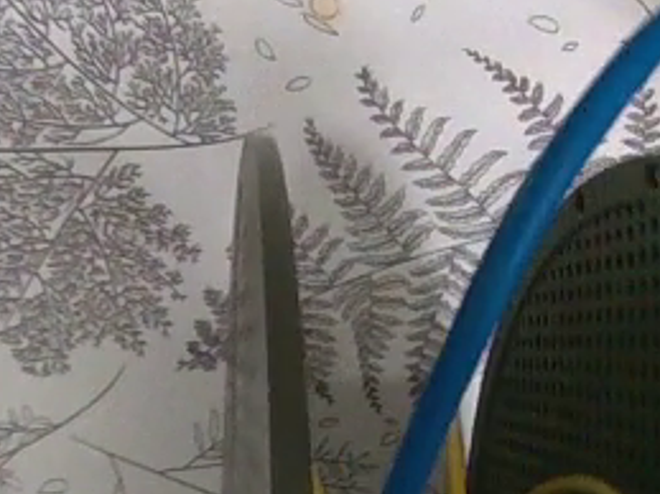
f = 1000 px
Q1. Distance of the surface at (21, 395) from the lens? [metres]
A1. ~0.249 m

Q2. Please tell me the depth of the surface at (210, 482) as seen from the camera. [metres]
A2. ~0.254 m

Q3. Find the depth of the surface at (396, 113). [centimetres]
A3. ~26.3 cm

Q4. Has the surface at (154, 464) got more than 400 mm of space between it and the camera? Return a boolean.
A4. false

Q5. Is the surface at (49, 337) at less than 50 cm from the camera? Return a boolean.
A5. true

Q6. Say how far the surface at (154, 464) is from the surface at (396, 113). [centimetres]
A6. ~11.1 cm

